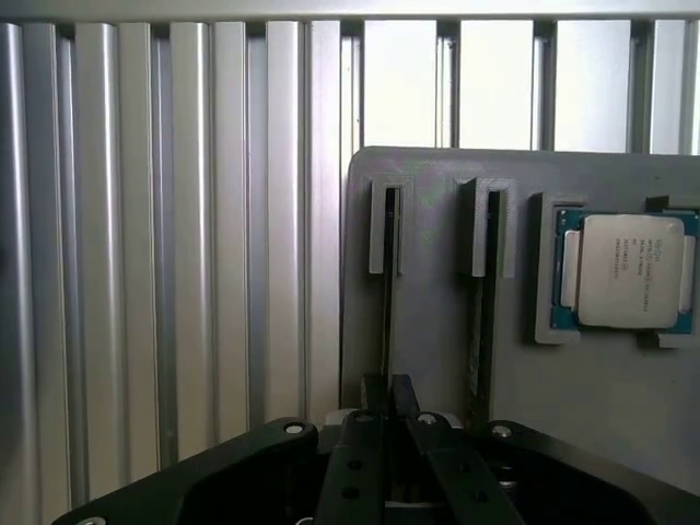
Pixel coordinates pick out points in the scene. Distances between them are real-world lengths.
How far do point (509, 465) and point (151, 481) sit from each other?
0.249 ft

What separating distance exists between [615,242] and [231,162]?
15.4 centimetres

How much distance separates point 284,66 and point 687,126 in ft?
0.555

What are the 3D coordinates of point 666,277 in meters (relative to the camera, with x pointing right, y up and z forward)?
(0.118, -0.004, 0.158)

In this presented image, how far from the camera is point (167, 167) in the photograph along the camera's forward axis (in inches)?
7.25

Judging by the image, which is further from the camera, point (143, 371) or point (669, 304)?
point (143, 371)

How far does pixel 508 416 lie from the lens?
0.176 metres

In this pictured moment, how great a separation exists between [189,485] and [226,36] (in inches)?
6.71

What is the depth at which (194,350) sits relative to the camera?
0.185 metres

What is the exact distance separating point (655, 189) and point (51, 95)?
9.98 inches

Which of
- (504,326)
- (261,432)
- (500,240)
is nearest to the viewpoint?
(261,432)

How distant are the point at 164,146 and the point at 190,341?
0.278ft

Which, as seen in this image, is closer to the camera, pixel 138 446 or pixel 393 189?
pixel 393 189

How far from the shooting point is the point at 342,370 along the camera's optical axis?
0.594 feet

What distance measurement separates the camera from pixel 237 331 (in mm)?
184

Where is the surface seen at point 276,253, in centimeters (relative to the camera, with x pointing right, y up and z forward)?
(-3.1, 0.6, 18.3)

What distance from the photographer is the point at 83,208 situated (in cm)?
18.4

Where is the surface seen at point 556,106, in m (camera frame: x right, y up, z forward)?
(0.086, 0.067, 0.177)

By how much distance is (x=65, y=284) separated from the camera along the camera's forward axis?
7.32 inches

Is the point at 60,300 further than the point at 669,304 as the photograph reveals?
Yes

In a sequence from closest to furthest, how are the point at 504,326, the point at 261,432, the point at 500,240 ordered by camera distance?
1. the point at 261,432
2. the point at 500,240
3. the point at 504,326

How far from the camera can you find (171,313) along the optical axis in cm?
18.7

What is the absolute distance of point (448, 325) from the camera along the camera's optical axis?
17.5cm
